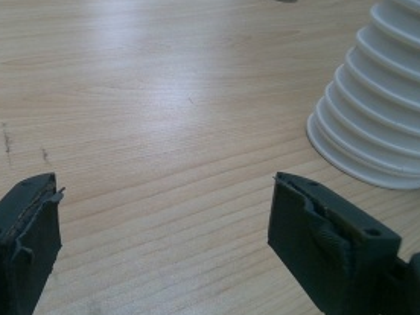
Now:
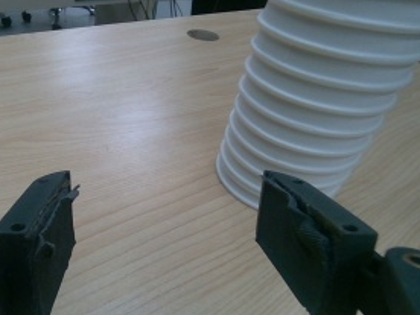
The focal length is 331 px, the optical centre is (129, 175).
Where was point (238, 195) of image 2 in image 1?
[333, 161]
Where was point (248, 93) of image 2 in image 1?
[370, 47]
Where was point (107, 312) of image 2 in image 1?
[206, 259]
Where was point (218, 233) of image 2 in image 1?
hidden
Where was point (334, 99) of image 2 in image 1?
out of view
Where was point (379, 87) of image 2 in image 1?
out of view
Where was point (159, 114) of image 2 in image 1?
[240, 73]
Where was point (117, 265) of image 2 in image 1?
[212, 215]
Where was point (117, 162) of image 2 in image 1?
[202, 115]
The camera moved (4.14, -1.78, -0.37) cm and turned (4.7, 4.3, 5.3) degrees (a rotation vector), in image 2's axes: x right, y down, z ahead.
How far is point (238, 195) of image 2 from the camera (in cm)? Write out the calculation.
Match in image 1: (333, 161)
Lens distortion: small
Without the rotation = (333, 161) rotated by (-4.7, -4.3, -5.3) degrees = (299, 171)
Parallax in x = 299 - 238 = 61 px
Pixels from centre = 299 - 129 = 170 px
Depth = (focal length * move right - pixels from centre * move ahead) / parallax = (331 * 4.14 - 170 * (-0.37)) / 61 = (1370.34 - (-62.9)) / 61 = 1433.24 / 61 = 23.5 cm
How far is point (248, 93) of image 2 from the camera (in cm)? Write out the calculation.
Match in image 1: (370, 47)
Lens distortion: small
Without the rotation = (370, 47) rotated by (-4.7, -4.3, -5.3) degrees = (317, 64)
Parallax in x = 317 - 248 = 69 px
Pixels from centre = 317 - 129 = 188 px
Depth = (focal length * move right - pixels from centre * move ahead) / parallax = (331 * 4.14 - 188 * (-0.37)) / 69 = (1370.34 - (-69.56)) / 69 = 1439.9 / 69 = 20.9 cm
